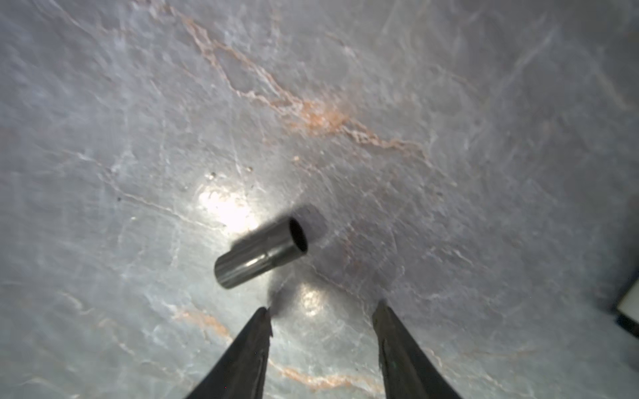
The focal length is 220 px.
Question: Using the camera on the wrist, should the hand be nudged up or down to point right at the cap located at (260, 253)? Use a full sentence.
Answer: In the camera picture, the jaws need to travel toward the cap located at (260, 253) by going up.

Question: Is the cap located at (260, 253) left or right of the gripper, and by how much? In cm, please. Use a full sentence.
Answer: To line the gripper up with the cap located at (260, 253), it needs to move 2.2 cm left.

